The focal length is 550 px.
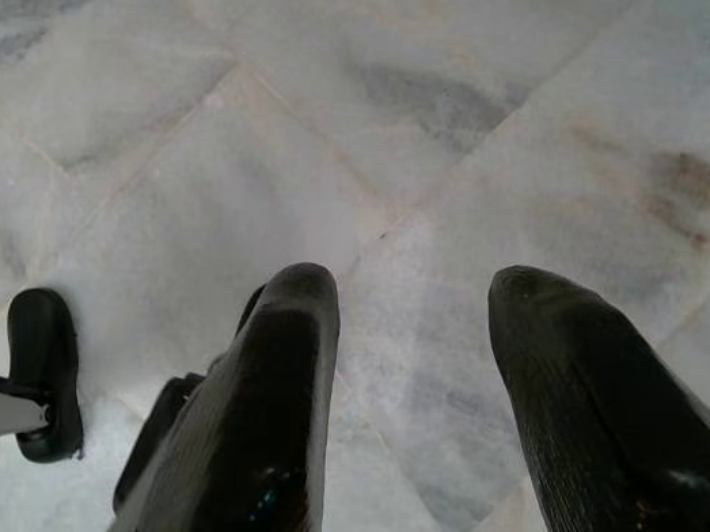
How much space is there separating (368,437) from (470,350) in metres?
0.158

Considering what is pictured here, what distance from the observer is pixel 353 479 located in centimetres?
65.3

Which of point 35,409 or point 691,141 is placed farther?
point 691,141

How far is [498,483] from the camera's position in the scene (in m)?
0.655

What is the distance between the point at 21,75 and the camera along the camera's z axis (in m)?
0.641

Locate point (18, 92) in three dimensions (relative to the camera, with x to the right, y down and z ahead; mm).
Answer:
(-412, -211, 641)

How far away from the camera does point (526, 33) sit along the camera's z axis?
66.8 cm

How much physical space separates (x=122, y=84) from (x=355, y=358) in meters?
0.434

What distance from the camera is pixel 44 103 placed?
641 millimetres

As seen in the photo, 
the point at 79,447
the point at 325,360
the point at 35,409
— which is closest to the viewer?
the point at 325,360

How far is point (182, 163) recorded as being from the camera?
0.645 meters

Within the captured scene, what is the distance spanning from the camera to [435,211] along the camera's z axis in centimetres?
66.1

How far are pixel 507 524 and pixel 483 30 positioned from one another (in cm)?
59.6

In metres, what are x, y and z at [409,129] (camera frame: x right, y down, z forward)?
(0.065, -0.165, 0.661)

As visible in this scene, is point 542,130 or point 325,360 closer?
point 325,360

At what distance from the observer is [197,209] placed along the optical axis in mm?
645

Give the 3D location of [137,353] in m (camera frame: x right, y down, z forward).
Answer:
(-0.258, 0.104, 0.641)

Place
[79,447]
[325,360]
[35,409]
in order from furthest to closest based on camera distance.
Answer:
[79,447]
[35,409]
[325,360]

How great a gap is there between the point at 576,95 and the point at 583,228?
0.164m

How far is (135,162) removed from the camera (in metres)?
0.642

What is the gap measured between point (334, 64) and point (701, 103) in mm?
461

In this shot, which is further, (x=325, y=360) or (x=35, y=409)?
(x=35, y=409)

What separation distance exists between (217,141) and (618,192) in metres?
0.492
